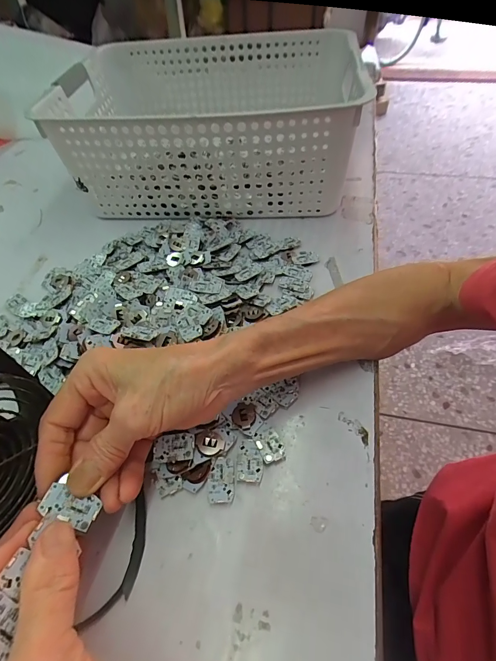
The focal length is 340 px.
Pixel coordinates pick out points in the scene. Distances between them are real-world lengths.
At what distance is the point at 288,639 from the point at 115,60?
66.7 centimetres

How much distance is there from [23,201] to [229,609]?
1.789 feet

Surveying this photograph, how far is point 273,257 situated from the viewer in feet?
1.205

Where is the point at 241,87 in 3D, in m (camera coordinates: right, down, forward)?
(-0.011, -0.385, 0.540)

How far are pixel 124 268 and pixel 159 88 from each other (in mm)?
372

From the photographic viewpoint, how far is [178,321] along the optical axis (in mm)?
296

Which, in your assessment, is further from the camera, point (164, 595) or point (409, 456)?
point (409, 456)

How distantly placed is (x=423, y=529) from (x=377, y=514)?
0.596ft

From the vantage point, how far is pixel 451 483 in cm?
35.8

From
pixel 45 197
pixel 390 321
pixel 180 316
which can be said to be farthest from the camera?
pixel 45 197

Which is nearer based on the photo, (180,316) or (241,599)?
(241,599)

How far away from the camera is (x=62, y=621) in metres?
0.140

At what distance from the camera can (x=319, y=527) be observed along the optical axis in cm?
21.6

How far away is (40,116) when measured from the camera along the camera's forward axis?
0.351 meters

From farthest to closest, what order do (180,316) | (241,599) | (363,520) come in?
(180,316) → (363,520) → (241,599)

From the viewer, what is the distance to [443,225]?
5.509ft

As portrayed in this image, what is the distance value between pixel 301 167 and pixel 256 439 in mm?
276

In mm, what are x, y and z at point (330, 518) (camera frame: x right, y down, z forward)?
(53, 121, 219)

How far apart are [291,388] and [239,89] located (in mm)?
512

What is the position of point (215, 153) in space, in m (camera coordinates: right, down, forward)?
(-0.033, -0.179, 0.343)

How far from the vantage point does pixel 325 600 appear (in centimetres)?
19.4

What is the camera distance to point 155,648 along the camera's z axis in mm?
185

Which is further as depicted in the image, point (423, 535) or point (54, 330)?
point (423, 535)
